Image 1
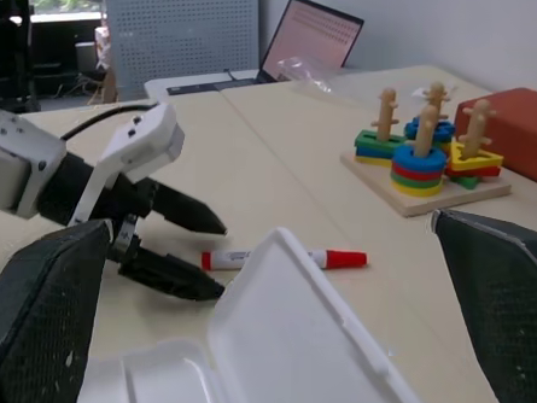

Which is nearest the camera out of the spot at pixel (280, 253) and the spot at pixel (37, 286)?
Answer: The spot at pixel (37, 286) is closer to the camera.
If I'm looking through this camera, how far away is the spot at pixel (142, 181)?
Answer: 35.6 centimetres.
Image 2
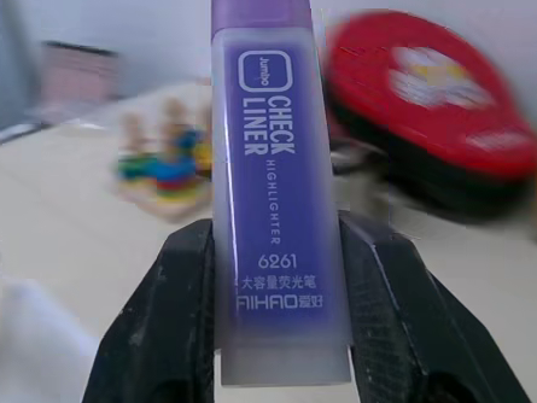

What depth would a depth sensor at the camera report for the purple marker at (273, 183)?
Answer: Maybe 9.3 centimetres.
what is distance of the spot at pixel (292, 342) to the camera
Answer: Depth: 8.5 centimetres.
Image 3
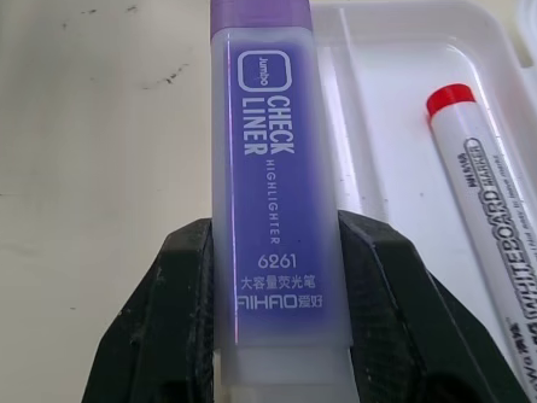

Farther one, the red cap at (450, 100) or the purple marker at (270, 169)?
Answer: The red cap is further.
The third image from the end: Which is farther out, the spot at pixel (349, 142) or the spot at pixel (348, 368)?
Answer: the spot at pixel (349, 142)
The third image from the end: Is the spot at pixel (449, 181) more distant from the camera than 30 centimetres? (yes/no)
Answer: Yes
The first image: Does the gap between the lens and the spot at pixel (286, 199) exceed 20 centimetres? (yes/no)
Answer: Yes
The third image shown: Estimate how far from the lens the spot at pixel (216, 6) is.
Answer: It's about 10.8 centimetres away.
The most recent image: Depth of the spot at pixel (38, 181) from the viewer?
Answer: That's 15.2 centimetres.
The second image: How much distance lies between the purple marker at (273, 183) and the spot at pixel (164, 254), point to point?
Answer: About 2.6 centimetres apart.
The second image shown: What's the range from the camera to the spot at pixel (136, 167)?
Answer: The spot at pixel (136, 167) sits about 55.5 centimetres away.
